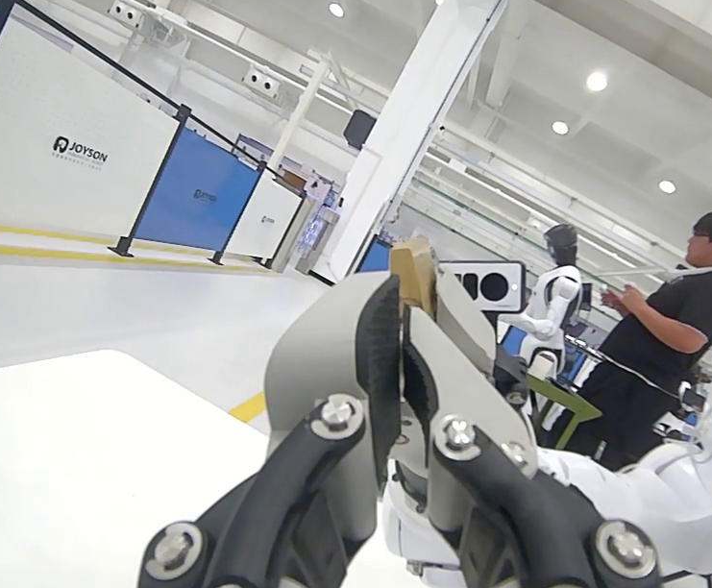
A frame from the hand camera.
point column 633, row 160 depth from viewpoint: 6.90 m
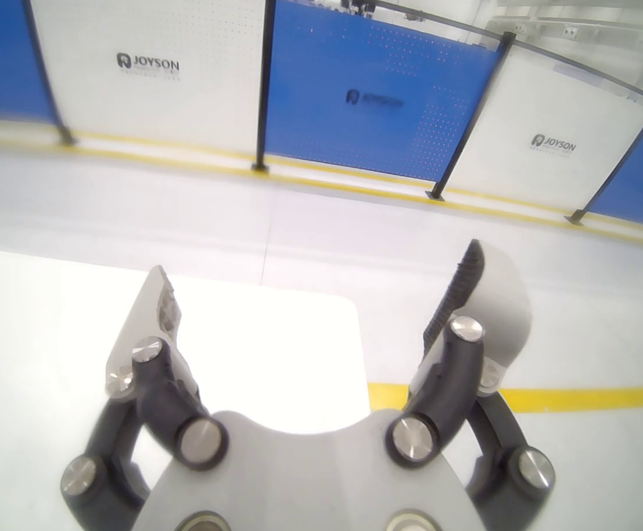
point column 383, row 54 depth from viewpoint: 1.62 m
